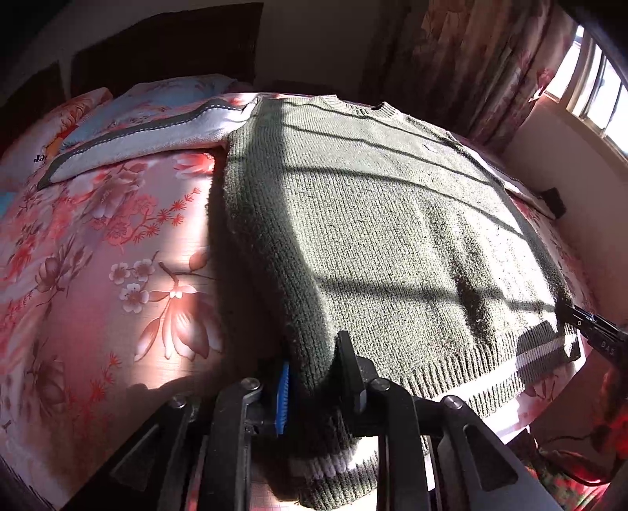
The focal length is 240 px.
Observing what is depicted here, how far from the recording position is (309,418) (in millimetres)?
88

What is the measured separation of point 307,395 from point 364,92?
1.746m

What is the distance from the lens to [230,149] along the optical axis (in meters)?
0.203

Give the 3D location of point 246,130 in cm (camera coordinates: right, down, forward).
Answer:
(-7.0, -15.6, 22.1)

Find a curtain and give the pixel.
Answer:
[471, 59]

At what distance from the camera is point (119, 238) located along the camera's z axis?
14.7 cm

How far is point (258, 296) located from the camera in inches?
5.69

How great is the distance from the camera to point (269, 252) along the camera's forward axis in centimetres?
13.1

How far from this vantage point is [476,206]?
237 millimetres

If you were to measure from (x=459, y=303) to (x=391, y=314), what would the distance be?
61mm

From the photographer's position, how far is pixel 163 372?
0.355 ft

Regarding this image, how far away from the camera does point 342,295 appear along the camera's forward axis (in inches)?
5.75

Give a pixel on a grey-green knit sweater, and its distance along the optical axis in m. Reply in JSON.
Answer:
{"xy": [376, 220], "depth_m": 0.184}

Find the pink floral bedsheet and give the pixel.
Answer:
(98, 275)

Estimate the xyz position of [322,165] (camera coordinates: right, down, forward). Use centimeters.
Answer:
(1.0, -10.4, 21.3)

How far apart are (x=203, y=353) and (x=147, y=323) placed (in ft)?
0.137

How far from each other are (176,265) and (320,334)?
4.26 inches

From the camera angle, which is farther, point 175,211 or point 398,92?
point 398,92

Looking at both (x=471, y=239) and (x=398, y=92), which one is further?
(x=398, y=92)

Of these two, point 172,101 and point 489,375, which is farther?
point 172,101
